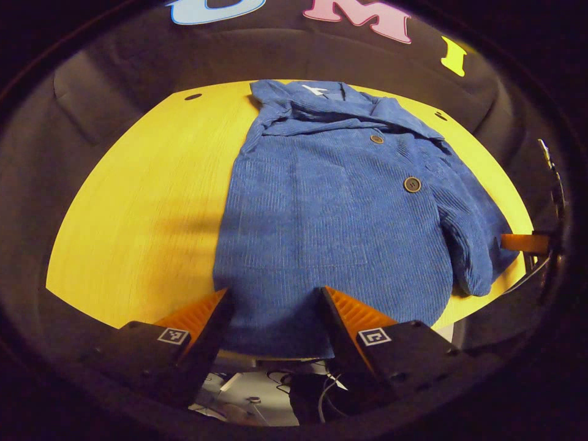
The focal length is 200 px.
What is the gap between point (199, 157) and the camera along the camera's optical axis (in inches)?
8.63

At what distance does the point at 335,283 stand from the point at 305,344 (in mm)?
58

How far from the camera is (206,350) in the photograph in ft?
0.230

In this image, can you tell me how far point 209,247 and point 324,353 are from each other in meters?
0.138

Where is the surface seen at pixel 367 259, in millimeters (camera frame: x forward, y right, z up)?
(152, 62, -36)

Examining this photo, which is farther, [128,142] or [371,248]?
[128,142]

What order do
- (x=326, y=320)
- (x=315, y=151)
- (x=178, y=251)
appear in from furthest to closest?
(x=315, y=151) → (x=178, y=251) → (x=326, y=320)

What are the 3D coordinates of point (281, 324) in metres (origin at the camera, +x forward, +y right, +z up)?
(0.124, -0.007, -0.086)

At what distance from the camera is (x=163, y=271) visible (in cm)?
14.1

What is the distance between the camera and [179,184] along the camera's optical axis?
0.194 metres

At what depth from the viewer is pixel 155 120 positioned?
0.301 m

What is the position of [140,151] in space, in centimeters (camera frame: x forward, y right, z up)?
(23.5, -25.4, 13.7)

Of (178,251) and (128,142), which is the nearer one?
(178,251)

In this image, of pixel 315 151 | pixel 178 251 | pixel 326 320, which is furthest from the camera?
pixel 315 151

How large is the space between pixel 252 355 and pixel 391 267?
0.138 metres

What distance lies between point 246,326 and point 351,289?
8.7cm

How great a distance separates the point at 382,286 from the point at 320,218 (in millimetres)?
85

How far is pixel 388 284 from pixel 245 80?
0.649 metres

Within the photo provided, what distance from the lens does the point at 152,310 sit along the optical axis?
0.121 metres

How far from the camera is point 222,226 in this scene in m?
0.165

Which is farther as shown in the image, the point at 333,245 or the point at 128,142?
the point at 128,142

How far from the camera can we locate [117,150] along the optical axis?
0.817 feet

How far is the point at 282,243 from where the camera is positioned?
0.159 metres
